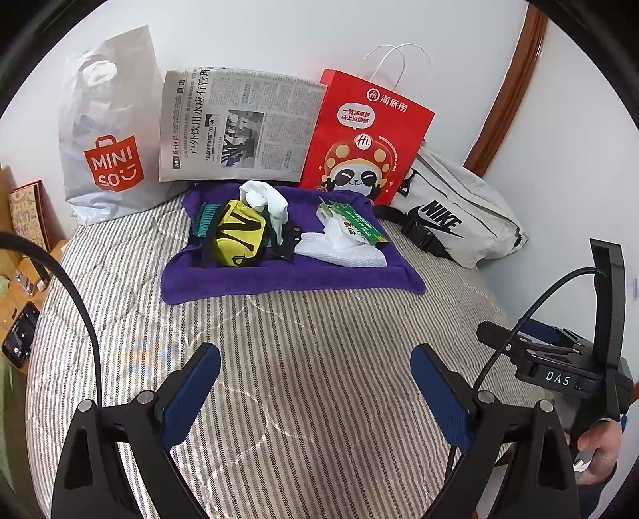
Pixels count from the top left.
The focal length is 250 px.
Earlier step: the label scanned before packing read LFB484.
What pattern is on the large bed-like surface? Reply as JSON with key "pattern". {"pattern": "stripes"}
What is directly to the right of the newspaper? It is a red paper bag with a cartoon panda on it.
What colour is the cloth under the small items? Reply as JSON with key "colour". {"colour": "purple"}
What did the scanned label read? The scanned label read LFB484.
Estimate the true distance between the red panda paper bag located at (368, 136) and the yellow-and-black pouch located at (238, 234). 309 millimetres.
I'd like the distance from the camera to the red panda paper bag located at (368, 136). 409 millimetres.
